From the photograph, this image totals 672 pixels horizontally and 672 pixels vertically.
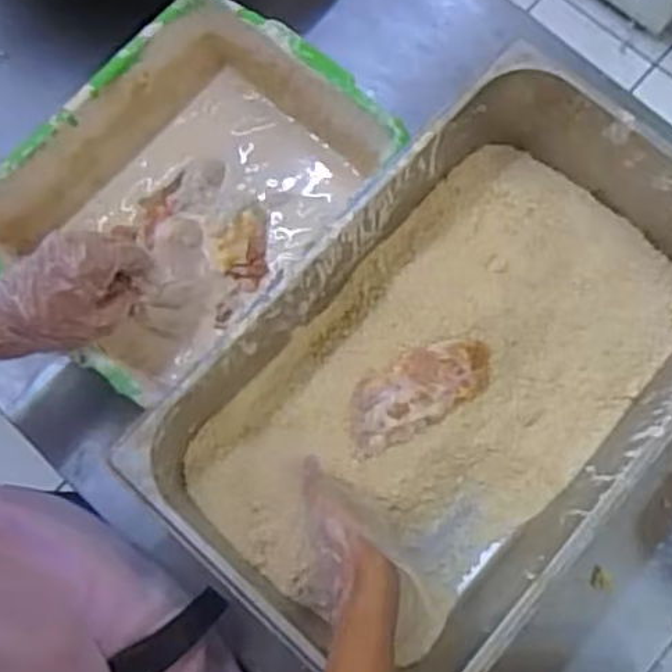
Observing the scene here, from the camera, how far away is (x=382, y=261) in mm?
818

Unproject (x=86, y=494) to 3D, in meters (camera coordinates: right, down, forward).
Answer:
(-0.239, 0.152, 0.789)

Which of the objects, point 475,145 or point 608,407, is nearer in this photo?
point 608,407

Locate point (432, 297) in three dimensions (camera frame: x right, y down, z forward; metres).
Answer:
(0.096, -0.038, 0.815)

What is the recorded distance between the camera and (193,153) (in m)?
0.86

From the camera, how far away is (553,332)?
808 millimetres

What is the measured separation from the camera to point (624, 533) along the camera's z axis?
78.2 centimetres

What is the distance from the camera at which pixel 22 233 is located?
79.9 cm

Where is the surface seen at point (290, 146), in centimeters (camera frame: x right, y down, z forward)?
(-4.8, -20.1, 86.6)

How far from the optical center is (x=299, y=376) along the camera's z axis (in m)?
0.80

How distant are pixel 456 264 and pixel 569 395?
16.9 centimetres

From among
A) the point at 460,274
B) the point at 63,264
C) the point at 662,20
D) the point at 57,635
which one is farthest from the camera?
the point at 662,20

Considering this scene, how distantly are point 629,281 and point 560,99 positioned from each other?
0.631 feet

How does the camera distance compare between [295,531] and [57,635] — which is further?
[295,531]

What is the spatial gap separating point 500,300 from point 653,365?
0.517ft

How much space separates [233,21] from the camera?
80.1 centimetres

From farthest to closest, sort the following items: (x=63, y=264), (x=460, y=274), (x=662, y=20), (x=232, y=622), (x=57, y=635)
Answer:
(x=662, y=20), (x=460, y=274), (x=232, y=622), (x=63, y=264), (x=57, y=635)

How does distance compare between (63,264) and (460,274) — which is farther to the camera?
(460,274)

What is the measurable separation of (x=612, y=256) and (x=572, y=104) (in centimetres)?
16.0

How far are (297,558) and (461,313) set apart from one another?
0.942 ft

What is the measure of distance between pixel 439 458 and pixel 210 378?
0.24 m

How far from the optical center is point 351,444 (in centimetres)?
77.0

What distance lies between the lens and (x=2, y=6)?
0.92m
